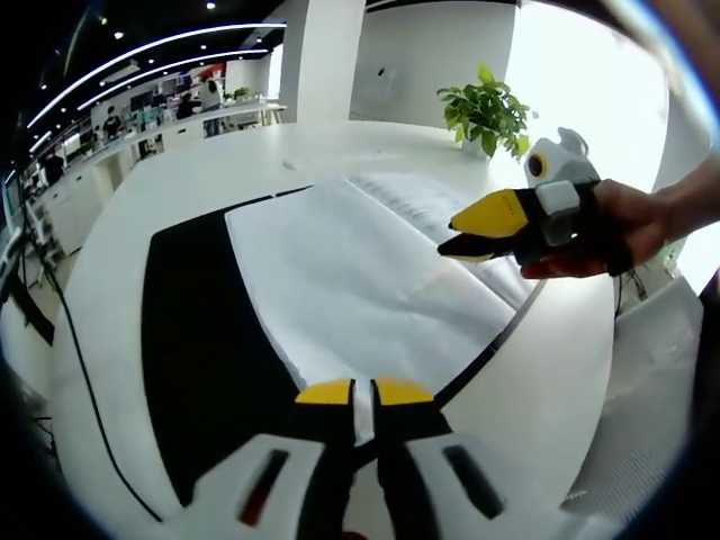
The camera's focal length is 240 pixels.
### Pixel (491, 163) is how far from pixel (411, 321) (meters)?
0.829

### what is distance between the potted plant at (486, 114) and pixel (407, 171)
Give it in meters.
0.506

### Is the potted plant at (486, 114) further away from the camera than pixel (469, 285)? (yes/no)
Yes.

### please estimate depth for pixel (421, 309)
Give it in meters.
0.184

